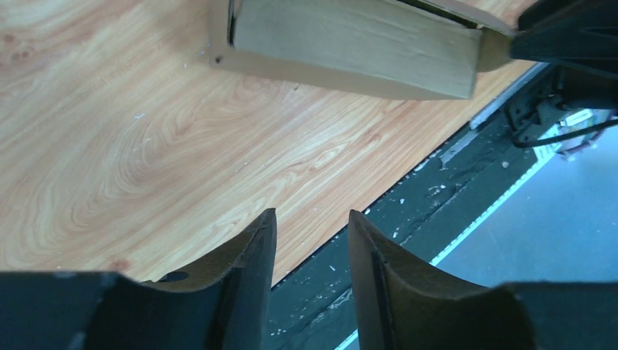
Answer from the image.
Question: What is the Euclidean distance between the spot at pixel (x=243, y=294) and the spot at pixel (x=421, y=138) (millimetres)?
Answer: 304 millimeters

Question: As seen in the photo, which lies farther from the camera: the spot at pixel (x=418, y=218) or the spot at pixel (x=243, y=294)?
Answer: the spot at pixel (x=418, y=218)

Question: Quick one: the spot at pixel (x=325, y=49) or the spot at pixel (x=238, y=303), which is farther out from the camera?
Answer: the spot at pixel (x=325, y=49)

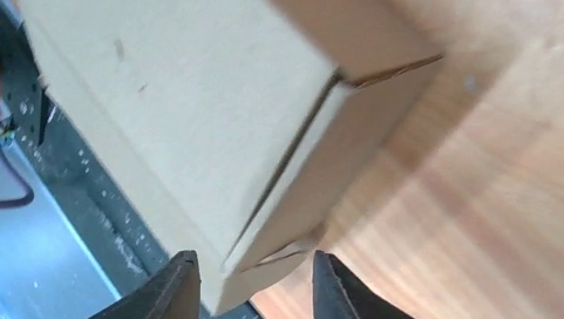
Question: What is the Euclidean distance between the spot at pixel (x=273, y=106) and the spot at pixel (x=266, y=59) (millimetres)?
Answer: 13 millimeters

Question: As seen in the photo, which lies farther from the camera: the spot at pixel (x=273, y=106) or the spot at pixel (x=70, y=291)?
Answer: the spot at pixel (x=70, y=291)

Question: Quick one: the spot at pixel (x=393, y=277) or the spot at pixel (x=350, y=61), which is farther out from the camera?
Answer: the spot at pixel (x=393, y=277)

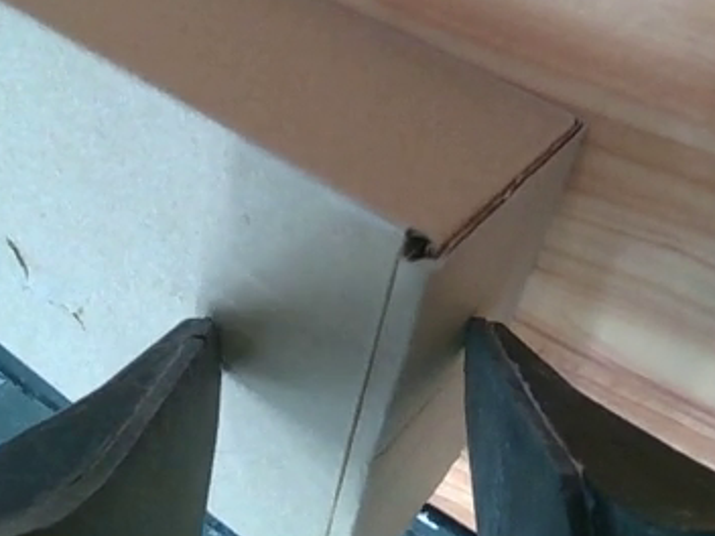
Question: What is the Euclidean distance between the spot at pixel (x=518, y=175) and the spot at pixel (x=321, y=210) (millimetres)?
Answer: 30 millimeters

Question: As seen in the photo, which lies farther from the camera: the spot at pixel (x=600, y=530) or the spot at pixel (x=285, y=453)?
Answer: the spot at pixel (x=285, y=453)

Question: Quick one: the spot at pixel (x=202, y=155) or the spot at pixel (x=61, y=281), which is farther out from the camera?
Answer: the spot at pixel (x=61, y=281)

